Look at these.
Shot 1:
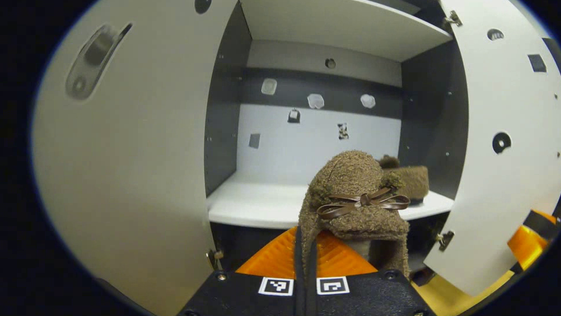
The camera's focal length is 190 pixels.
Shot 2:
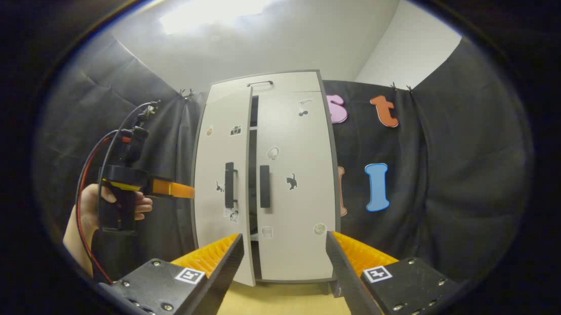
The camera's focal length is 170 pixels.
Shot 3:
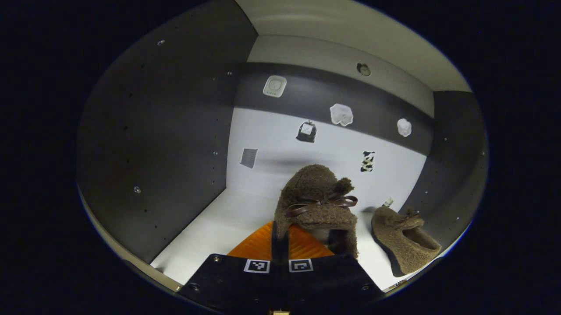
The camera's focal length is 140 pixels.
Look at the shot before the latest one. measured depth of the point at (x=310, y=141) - 0.561 metres
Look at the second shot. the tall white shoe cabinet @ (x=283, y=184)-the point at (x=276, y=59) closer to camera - the tall white shoe cabinet @ (x=283, y=184)
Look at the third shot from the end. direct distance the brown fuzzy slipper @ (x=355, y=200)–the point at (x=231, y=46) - 0.354 metres
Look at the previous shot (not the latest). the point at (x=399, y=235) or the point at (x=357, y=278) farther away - the point at (x=399, y=235)
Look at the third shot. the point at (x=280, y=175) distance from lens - 0.270 metres
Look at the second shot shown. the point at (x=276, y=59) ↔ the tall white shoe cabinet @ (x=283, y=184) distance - 2.124 metres
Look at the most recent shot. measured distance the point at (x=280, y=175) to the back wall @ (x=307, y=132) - 0.106 metres
